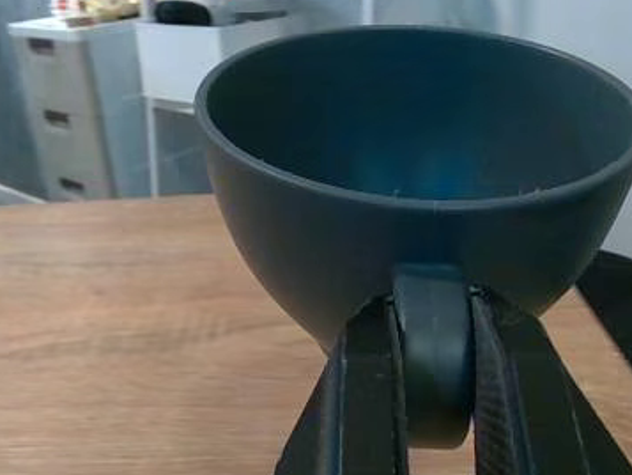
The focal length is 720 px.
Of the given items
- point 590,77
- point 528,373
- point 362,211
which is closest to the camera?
point 528,373

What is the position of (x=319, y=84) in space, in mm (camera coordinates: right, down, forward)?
(1, -39, 180)

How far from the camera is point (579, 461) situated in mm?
70

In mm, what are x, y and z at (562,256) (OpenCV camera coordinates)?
(42, 3, 122)

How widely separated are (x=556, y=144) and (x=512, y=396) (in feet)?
0.34

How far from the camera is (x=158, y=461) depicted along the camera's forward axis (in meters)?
0.28

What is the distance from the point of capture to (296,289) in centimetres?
13.1

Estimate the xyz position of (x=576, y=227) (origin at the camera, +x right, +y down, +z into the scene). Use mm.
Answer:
(44, -2, 119)

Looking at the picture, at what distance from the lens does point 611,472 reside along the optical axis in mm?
70

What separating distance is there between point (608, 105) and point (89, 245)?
393 mm

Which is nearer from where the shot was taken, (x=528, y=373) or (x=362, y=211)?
(x=528, y=373)

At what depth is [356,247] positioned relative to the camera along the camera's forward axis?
0.11 metres

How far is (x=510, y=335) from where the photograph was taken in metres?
0.09

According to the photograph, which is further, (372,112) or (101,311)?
(101,311)

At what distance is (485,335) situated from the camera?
9.0 centimetres

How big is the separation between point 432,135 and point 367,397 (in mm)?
123

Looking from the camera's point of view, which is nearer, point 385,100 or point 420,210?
point 420,210

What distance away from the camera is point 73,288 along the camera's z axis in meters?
0.42

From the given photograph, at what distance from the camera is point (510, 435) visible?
0.242ft

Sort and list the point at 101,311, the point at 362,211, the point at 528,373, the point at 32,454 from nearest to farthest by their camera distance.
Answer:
the point at 528,373 → the point at 362,211 → the point at 32,454 → the point at 101,311

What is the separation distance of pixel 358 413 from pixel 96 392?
0.27 metres

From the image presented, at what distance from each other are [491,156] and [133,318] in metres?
0.25
